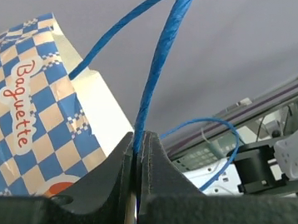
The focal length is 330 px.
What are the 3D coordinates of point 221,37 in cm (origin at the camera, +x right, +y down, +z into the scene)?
(14.2, -14.6, 62.8)

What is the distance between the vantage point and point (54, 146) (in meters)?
0.152

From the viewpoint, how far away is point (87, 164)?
14.7 cm

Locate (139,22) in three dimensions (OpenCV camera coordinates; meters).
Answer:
(-0.018, -0.169, 0.608)

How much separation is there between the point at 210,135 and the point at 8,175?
0.679 meters

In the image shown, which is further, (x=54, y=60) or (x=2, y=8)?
(x=2, y=8)

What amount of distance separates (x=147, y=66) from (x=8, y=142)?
54.6 centimetres

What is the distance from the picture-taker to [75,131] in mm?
154

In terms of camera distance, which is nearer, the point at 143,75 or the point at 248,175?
the point at 248,175

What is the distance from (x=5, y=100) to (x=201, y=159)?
29.34 inches

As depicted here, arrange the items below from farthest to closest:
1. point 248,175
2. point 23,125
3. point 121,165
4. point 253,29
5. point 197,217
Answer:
point 253,29, point 248,175, point 23,125, point 121,165, point 197,217

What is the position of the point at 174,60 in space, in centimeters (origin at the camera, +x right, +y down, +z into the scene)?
(5.3, -10.7, 67.1)

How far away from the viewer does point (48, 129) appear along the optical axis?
0.509ft

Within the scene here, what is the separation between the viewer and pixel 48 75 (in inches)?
6.60

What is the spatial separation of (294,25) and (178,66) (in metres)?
0.239

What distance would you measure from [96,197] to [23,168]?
8.7cm

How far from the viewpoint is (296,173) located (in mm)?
486

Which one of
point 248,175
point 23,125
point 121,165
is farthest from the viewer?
point 248,175

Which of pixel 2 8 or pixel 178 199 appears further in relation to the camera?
pixel 2 8

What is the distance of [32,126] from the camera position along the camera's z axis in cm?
15.7

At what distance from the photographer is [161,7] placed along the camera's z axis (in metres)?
0.585

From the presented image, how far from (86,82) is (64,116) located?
0.026 m

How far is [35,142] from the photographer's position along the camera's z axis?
0.154 m
